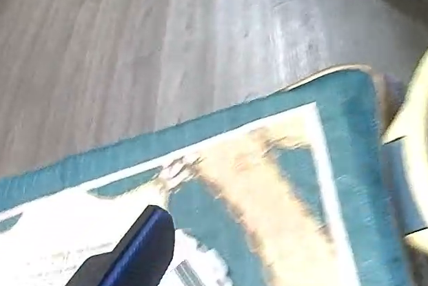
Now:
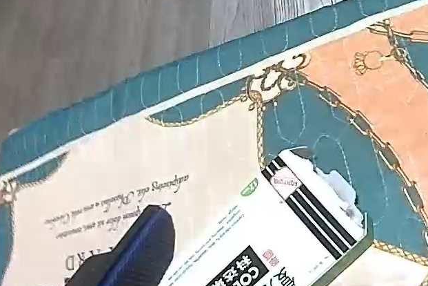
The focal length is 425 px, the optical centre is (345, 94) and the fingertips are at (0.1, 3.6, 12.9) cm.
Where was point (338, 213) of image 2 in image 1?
[210, 283]
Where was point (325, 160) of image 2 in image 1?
[207, 240]
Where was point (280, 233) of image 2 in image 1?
out of view
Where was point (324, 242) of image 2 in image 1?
out of view
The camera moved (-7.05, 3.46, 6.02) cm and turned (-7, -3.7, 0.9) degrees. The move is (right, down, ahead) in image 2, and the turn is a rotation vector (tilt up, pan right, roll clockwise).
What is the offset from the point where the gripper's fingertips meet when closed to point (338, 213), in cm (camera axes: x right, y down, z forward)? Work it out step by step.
Match in image 1: (210, 283)
Lens distortion: too large to triangulate
Depth ≈ 22.0 cm
Right of the camera ≈ -0.4 cm
Down from the camera ≈ 6.4 cm
Offset = (right, down, depth) - fingertips = (-0.4, 6.4, 22.0) - (0.1, 3.6, 12.9) = (-0.5, 2.8, 9.1) cm
Between the fingers? no
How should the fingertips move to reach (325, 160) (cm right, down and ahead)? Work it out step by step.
Match in image 1: (207, 240)
Lens distortion: too large to triangulate
Depth ≈ 25.5 cm
Right of the camera = (x - centre x) × depth / focal length = (325 - 345) × 25.5 / 425 = -1.2 cm
Down from the camera = (y - centre y) × depth / focal length = (160 - 94) × 25.5 / 425 = 4.0 cm
Offset = (right, down, depth) - fingertips = (-1.2, 4.0, 25.5) - (0.1, 3.6, 12.9) = (-1.3, 0.4, 12.6) cm
Between the fingers? no
